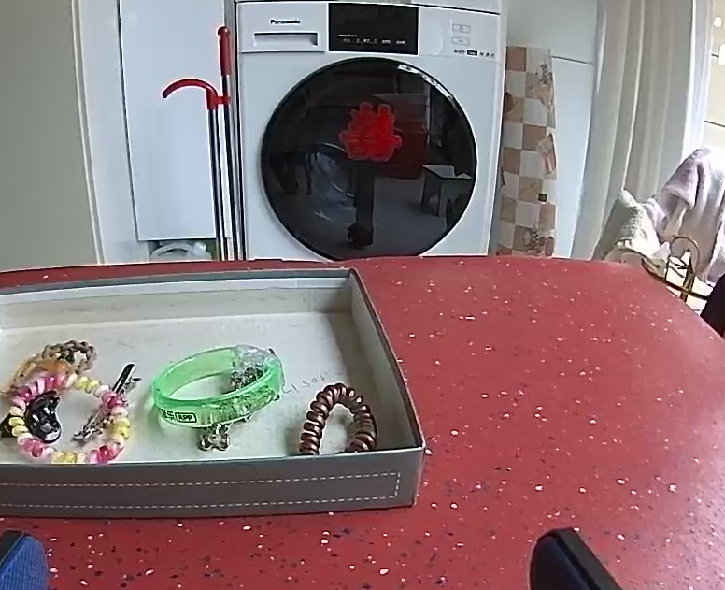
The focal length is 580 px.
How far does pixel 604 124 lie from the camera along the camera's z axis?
46.72 inches

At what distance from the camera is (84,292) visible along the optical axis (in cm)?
39.8

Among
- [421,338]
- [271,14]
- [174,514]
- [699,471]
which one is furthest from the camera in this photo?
[271,14]

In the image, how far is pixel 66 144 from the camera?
36.03 inches

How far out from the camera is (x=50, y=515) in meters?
0.228

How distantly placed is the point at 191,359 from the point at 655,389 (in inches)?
12.38

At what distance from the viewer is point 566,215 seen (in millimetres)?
1561

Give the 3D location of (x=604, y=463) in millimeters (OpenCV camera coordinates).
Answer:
(139, 89, 294)

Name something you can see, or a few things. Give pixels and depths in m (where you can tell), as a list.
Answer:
- brown spiral hair tie [337,421]
- green bangle [219,383]
- grey tray [144,487]: 0.228 m
- pink-yellow spiral bracelet [78,421]

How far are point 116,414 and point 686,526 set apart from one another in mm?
313

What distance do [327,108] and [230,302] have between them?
2.986 feet

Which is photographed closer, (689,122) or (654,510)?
(654,510)

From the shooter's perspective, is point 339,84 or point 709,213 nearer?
point 709,213

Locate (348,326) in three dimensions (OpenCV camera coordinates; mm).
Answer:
(-10, 23, 417)

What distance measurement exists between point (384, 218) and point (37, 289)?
102.3cm

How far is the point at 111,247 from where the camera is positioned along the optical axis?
43.32 inches

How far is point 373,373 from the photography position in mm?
354

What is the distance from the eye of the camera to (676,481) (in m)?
0.281
